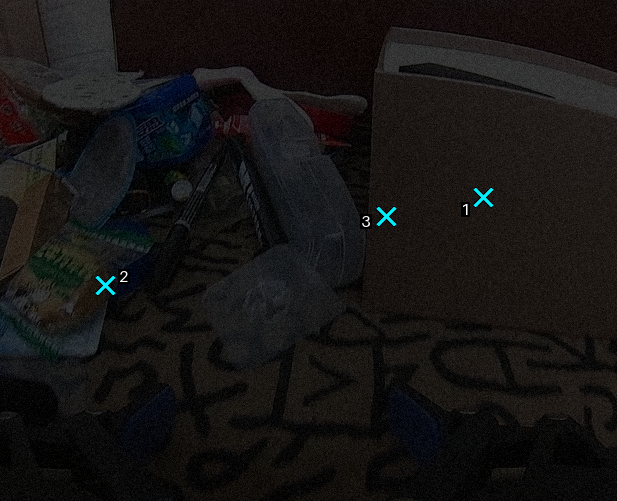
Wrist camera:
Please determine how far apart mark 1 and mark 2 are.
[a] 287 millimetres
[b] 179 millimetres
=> [b]
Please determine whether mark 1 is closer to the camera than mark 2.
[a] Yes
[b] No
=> [a]
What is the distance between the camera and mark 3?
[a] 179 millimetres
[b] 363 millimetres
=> [a]
